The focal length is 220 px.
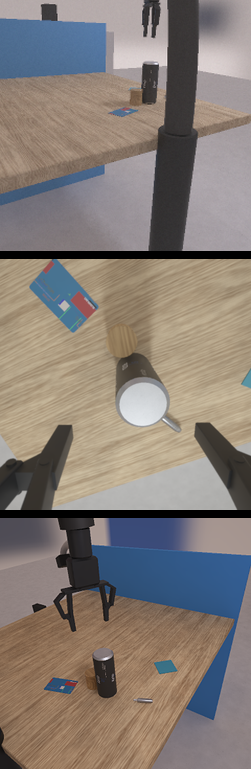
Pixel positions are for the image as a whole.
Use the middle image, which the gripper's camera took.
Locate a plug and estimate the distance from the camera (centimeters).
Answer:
(171,424), 35.8 centimeters

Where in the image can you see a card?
(63,295)

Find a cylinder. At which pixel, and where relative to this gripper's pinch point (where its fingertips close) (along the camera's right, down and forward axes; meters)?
(121,340), offset (-0.010, -0.083, 0.140)

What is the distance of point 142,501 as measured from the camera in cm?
124.7

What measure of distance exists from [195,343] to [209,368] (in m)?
0.04

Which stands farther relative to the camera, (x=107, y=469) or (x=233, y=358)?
(x=107, y=469)

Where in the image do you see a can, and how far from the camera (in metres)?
(139,392), 0.208 metres

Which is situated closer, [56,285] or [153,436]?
[56,285]

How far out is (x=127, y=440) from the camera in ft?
1.24

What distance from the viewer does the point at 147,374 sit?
219 mm

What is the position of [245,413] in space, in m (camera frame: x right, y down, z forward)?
(0.193, 0.047, 0.370)

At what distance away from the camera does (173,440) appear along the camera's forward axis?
1.253 ft

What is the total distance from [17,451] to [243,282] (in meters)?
0.44

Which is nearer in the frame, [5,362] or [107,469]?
[5,362]

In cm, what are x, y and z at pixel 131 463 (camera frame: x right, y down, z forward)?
(0.9, 14.1, 39.5)

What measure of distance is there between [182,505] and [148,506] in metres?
0.19

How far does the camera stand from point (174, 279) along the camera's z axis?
302 millimetres

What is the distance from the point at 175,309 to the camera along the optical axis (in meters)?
0.31

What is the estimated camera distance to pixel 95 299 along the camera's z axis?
1.002ft

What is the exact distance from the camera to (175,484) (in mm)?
1216

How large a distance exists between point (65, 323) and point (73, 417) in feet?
0.50
